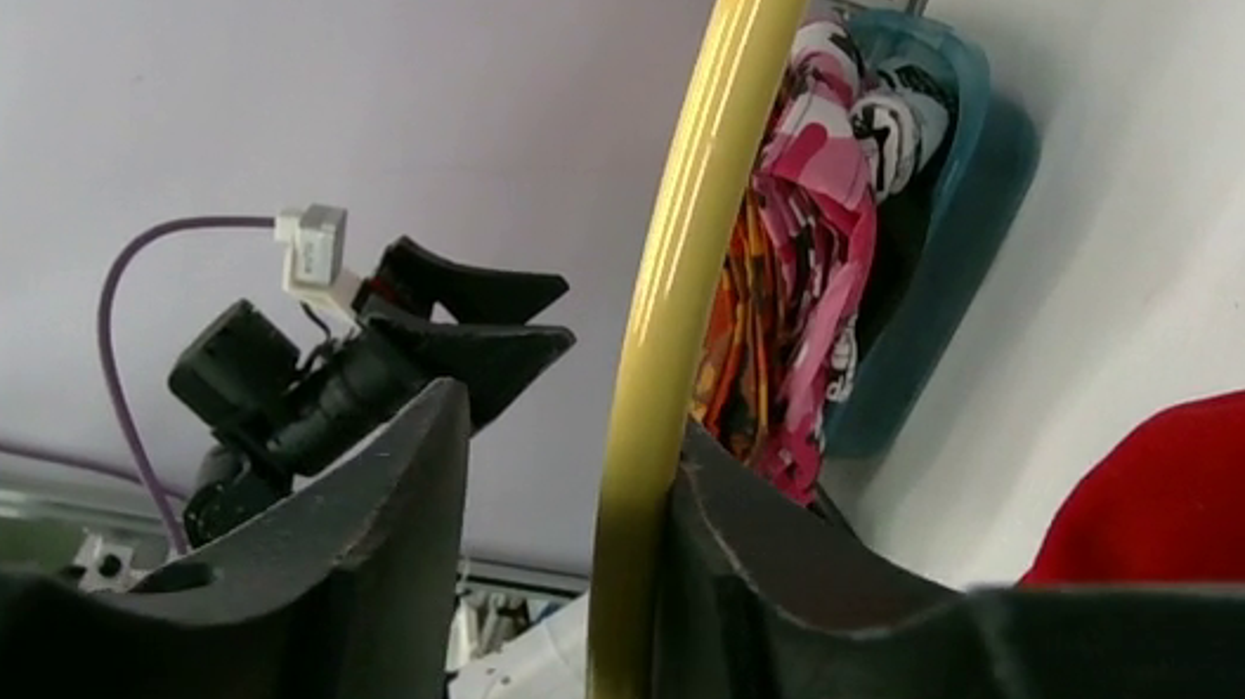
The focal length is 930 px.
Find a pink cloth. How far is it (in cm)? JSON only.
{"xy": [813, 171], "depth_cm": 55.1}
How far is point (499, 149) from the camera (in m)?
0.865
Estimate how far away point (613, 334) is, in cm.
95.4
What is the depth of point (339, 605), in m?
0.064
